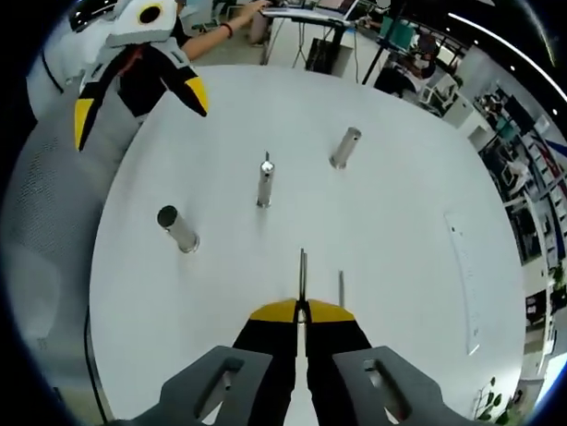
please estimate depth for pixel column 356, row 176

About 27.7 centimeters.

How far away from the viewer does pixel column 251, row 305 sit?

About 17.6 centimeters.

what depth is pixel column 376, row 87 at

About 175.4 centimeters.

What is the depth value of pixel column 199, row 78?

About 16.4 centimeters.

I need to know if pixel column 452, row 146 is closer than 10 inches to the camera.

No.

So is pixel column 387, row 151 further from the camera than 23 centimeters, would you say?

Yes.

